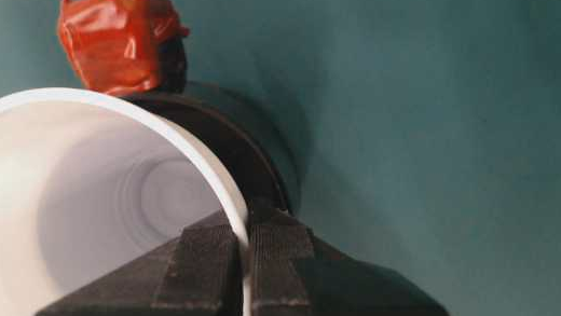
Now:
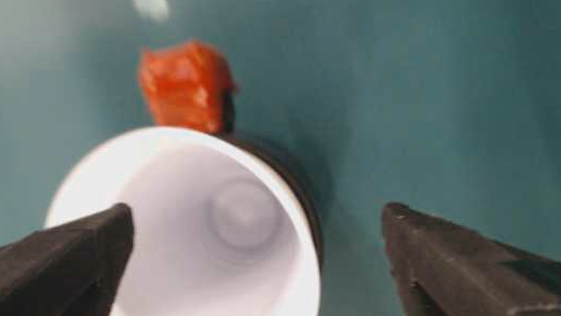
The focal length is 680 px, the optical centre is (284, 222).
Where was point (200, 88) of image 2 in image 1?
[129, 38]
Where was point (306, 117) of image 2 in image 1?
[277, 59]
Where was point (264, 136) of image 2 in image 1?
[229, 85]
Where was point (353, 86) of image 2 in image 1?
[329, 20]
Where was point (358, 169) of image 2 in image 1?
[340, 118]
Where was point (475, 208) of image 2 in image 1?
[478, 156]
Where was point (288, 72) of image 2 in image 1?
[252, 8]
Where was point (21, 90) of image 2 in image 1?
out of view
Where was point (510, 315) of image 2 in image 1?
on the gripper
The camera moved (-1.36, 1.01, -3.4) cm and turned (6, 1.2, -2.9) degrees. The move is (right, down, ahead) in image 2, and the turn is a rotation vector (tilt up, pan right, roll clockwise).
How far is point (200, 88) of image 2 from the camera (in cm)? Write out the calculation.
In image 1: (129, 38)
Lens distortion: small
With the camera's turn undone = (129, 38) rotated by (-6, -1.2, 2.9) degrees = (125, 104)
Parallax in x = 125 - 200 = -75 px
Pixels from centre = 125 - 284 = -159 px
Depth = (focal length * move right - pixels from centre * move ahead) / parallax = (680 * (-1.36) - (-159) * (-3.4)) / (-75) = (-924.8 - 540.6) / (-75) = -1465.4 / (-75) = 19.5 cm
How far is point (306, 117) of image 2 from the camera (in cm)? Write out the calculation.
In image 1: (277, 59)
Lens distortion: small
With the camera's turn undone = (277, 59) rotated by (-6, -1.2, 2.9) degrees = (269, 132)
Parallax in x = 269 - 306 = -37 px
Pixels from centre = 269 - 284 = -15 px
Depth = (focal length * move right - pixels from centre * move ahead) / parallax = (680 * (-1.36) - (-15) * (-3.4)) / (-37) = (-924.8 - 51) / (-37) = -975.8 / (-37) = 26.4 cm
